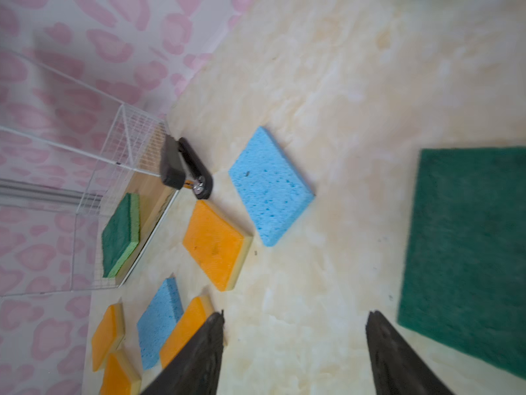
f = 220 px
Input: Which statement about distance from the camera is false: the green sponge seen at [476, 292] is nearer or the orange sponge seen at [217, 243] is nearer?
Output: The orange sponge is nearer
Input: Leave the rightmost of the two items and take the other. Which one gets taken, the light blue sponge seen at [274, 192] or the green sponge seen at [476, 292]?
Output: The light blue sponge
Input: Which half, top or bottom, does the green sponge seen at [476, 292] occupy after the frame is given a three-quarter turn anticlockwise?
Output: Bottom
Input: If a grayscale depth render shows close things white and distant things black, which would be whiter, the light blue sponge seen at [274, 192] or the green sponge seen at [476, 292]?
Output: The green sponge
